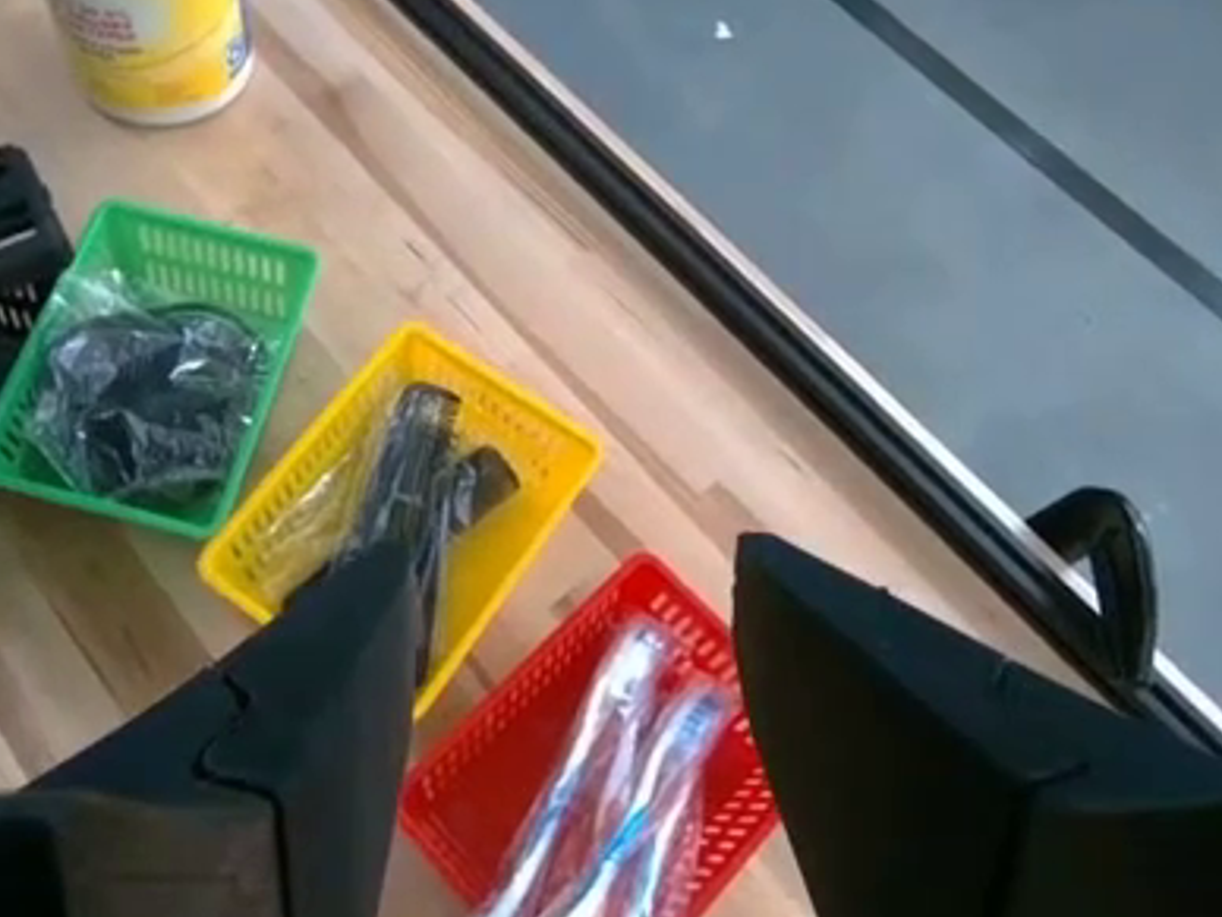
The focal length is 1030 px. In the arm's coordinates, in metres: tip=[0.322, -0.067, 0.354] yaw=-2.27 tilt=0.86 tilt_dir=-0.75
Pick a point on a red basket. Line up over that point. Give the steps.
Red basket: pixel (477, 779)
Where the gripper would land: (472, 852)
Error right in the picture ~ 0.002 m
Error up in the picture ~ 0.029 m
Picture right, in the arm's axes = (cos(yaw), sin(yaw)) = (cos(-2.27), sin(-2.27)) = (-0.644, -0.765)
Picture up, in the arm's axes = (-sin(yaw), cos(yaw)) = (0.765, -0.644)
Move = error right * picture right + error up * picture up = 0.002 * (-0.644, -0.765) + 0.029 * (0.765, -0.644) = (0.021, -0.020) m
New position = tip + move = (0.322, -0.067) + (0.021, -0.020) = (0.343, -0.087) m
Length of the move = sqrt(0.021**2 + (-0.020)**2) = 0.029 m
Lined up before moving (within 0.02 m)? 0.029 >= 0.02, so no
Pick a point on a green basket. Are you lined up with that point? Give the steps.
Green basket: pixel (244, 272)
Where the gripper would land: (472, 852)
Error right in the picture ~ -0.118 m
Error up in the picture ~ 0.264 m
Picture right, in the arm's axes = (cos(yaw), sin(yaw)) = (cos(-2.27), sin(-2.27)) = (-0.644, -0.765)
Picture up, in the arm's axes = (-sin(yaw), cos(yaw)) = (0.765, -0.644)
Move = error right * picture right + error up * picture up = -0.118 * (-0.644, -0.765) + 0.264 * (0.765, -0.644) = (0.278, -0.080) m
New position = tip + move = (0.322, -0.067) + (0.278, -0.080) = (0.600, -0.147) m
Length of the move = sqrt(0.278**2 + (-0.080)**2) = 0.289 m
Lined up (within 0.02 m)? 0.289 >= 0.02, so no
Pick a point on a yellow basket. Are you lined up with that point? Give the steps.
Yellow basket: pixel (511, 423)
Where the gripper would land: (472, 852)
Error right in the picture ~ 0.015 m
Error up in the picture ~ 0.185 m
Picture right, in the arm's axes = (cos(yaw), sin(yaw)) = (cos(-2.27), sin(-2.27)) = (-0.644, -0.765)
Picture up, in the arm's axes = (-sin(yaw), cos(yaw)) = (0.765, -0.644)
Move = error right * picture right + error up * picture up = 0.015 * (-0.644, -0.765) + 0.185 * (0.765, -0.644) = (0.132, -0.131) m
New position = tip + move = (0.322, -0.067) + (0.132, -0.131) = (0.454, -0.198) m
Length of the move = sqrt(0.132**2 + (-0.131)**2) = 0.186 m
Lined up (within 0.02 m)? 0.186 >= 0.02, so no
